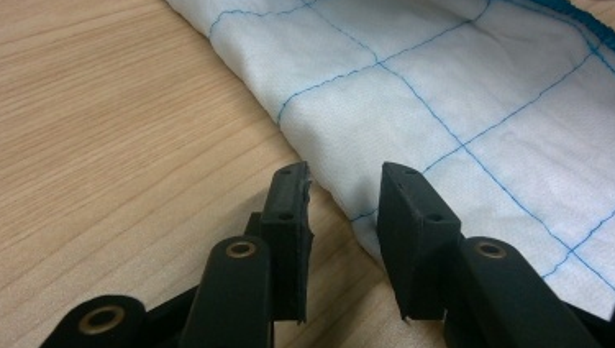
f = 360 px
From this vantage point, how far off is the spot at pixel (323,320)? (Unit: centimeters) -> 9.7 centimeters
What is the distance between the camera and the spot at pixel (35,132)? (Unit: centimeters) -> 12.1 centimeters
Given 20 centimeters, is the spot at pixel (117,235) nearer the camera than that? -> yes
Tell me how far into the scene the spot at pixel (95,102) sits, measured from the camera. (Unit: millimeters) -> 130 millimeters
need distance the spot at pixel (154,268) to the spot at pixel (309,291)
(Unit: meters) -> 0.044 meters
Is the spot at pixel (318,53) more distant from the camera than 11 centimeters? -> yes
